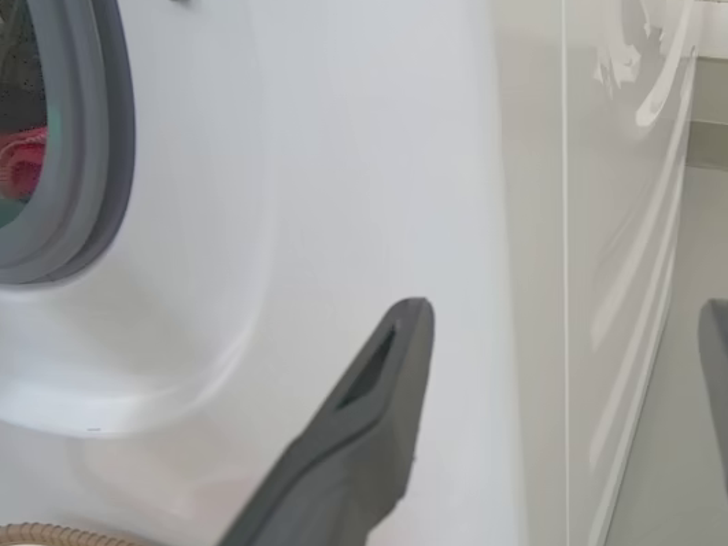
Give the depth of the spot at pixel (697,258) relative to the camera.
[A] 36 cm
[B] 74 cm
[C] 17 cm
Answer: [B]
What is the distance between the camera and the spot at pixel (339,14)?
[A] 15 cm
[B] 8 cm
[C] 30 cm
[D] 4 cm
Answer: [A]
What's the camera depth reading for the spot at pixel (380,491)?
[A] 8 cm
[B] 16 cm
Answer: [A]
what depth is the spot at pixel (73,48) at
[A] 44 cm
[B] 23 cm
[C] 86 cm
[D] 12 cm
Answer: [B]
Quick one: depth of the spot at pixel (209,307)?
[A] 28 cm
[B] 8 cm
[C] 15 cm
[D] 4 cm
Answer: [A]
